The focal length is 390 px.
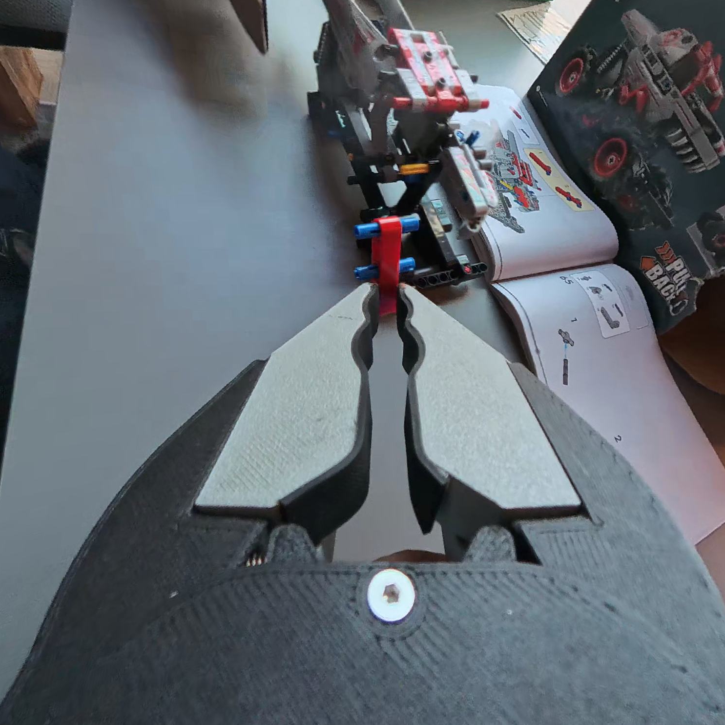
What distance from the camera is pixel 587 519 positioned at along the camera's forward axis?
63 mm

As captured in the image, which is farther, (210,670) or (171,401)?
(171,401)

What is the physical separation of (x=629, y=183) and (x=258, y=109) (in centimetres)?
27.8

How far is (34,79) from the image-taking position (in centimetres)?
99.9

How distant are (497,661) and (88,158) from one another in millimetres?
271

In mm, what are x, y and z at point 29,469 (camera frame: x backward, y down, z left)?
(-167, 40, 128)

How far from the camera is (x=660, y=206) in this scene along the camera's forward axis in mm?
259

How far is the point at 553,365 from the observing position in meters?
0.247

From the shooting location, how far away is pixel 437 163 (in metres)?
0.189

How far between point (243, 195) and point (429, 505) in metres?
0.214

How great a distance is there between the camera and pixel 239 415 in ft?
0.275

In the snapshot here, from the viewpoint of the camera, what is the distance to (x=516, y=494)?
0.219 ft

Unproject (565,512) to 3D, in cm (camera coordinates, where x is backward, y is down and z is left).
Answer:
(-6.4, 2.4, -3.3)

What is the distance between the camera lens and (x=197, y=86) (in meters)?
0.245

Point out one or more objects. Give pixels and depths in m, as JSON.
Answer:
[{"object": "dark set box", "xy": [706, 110], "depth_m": 0.221}, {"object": "model", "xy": [402, 140], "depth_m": 0.204}]

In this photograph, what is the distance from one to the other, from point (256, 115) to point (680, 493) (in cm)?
37.0

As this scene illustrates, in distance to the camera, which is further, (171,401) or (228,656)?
(171,401)
